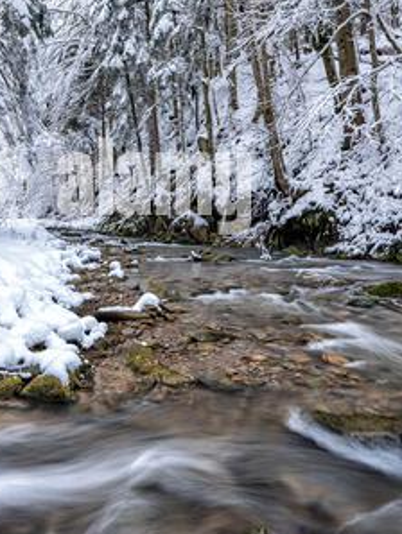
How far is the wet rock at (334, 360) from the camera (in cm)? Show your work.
Edges: (321, 356), (348, 362)
Actual size ≈ 23.8 cm
Apparent size = √((348 - 321)² + (362 - 356)²) = 28 px
Focal length ≈ 510 px
Depth = focal length · actual size / apparent size = 510 · 23.8 / 28 = 433.5 cm
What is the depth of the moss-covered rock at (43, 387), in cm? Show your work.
Edges: (21, 390), (73, 397)
Actual size ≈ 36.9 cm
Apparent size = √((73 - 21)² + (397 - 390)²) = 52 px
Depth = focal length · actual size / apparent size = 510 · 36.9 / 52 = 361.9 cm
